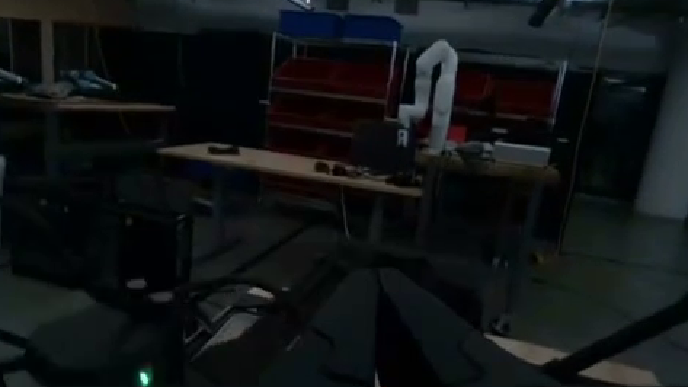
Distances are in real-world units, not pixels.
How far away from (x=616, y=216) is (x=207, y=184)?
4339 mm

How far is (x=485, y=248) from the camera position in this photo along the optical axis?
307.8 centimetres

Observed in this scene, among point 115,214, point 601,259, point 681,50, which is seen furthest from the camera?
point 681,50

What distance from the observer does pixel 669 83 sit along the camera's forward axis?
15.480ft

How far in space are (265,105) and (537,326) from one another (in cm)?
271.1

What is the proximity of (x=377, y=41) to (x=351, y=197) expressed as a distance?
4.471ft

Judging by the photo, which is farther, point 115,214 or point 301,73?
point 301,73

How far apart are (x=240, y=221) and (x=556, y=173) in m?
2.578

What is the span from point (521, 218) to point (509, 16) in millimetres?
2596

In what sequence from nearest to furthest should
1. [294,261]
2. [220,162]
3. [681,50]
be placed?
[220,162] → [294,261] → [681,50]

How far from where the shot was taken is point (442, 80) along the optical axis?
253.1 cm

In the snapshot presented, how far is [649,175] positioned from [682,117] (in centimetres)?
62.5

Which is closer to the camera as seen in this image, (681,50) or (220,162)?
(220,162)

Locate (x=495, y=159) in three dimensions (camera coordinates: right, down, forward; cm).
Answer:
(81.1, -18.2, 256.4)

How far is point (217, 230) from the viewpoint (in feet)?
11.581

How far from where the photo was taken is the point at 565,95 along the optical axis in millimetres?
3654

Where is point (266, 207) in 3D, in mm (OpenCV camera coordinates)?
(-760, 139, 4602)

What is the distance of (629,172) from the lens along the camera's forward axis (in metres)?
4.941

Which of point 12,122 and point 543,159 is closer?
point 543,159

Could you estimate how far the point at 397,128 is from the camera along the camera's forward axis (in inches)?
111.60

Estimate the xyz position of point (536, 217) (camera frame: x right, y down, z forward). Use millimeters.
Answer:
(1043, 133, 2586)

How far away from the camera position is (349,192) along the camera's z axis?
3.186 m

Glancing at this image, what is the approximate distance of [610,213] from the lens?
5.178m
